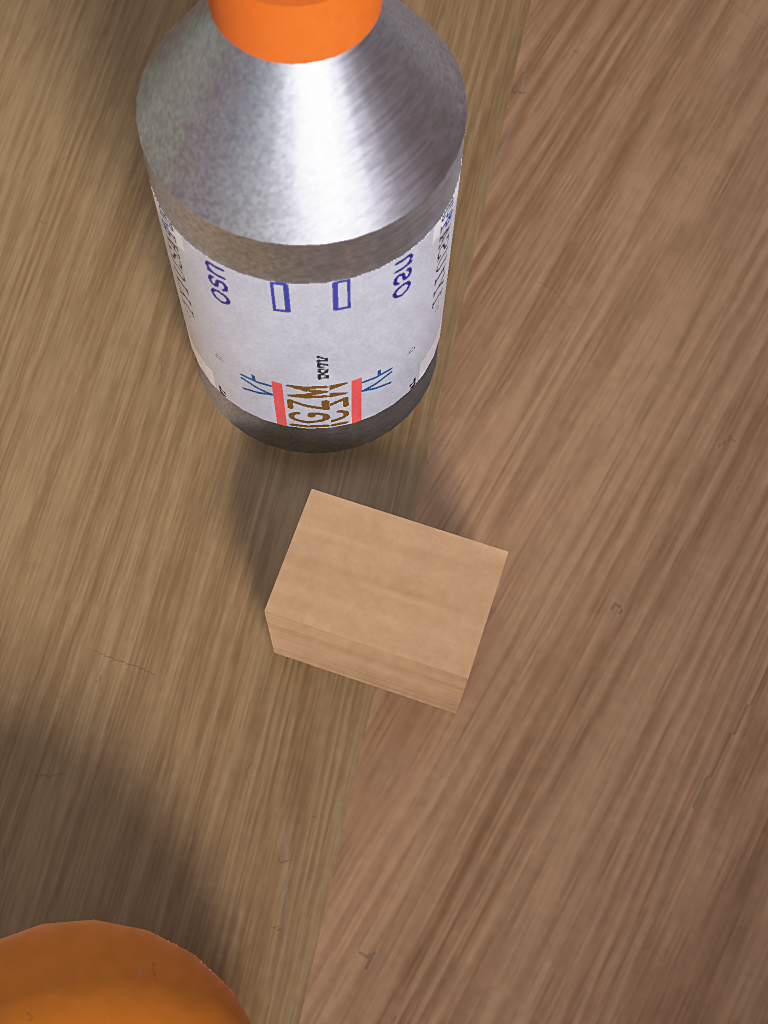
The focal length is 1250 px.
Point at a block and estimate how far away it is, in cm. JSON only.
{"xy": [383, 600], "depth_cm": 26.6}
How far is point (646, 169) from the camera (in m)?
0.349
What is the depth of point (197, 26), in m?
0.221
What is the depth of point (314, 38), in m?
0.203
